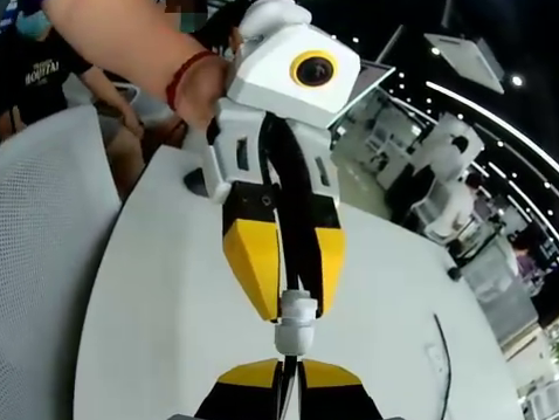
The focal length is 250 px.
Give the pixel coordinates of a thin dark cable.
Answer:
(289, 378)

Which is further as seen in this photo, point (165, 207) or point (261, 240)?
point (165, 207)

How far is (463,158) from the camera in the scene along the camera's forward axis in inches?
91.55

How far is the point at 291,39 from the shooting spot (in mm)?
119

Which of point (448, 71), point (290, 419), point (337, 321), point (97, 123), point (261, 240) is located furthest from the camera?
point (448, 71)

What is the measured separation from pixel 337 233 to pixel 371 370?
0.950ft

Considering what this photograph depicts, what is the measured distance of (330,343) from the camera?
30.6cm

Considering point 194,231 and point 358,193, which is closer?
point 194,231

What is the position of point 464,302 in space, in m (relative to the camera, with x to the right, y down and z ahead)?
(0.669, 0.307, 0.658)

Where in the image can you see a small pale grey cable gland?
(296, 309)

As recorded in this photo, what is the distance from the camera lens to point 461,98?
336.8cm

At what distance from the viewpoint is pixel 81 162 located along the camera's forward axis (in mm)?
224

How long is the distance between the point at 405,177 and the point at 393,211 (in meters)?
0.61

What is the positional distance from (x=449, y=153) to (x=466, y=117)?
2.35m

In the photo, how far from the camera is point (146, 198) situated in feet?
1.17

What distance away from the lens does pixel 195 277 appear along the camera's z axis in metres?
0.29

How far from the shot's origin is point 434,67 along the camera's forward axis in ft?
10.85

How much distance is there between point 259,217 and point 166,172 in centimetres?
37.8

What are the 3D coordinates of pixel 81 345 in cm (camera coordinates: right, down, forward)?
(-19.7, 12.4, 15.6)
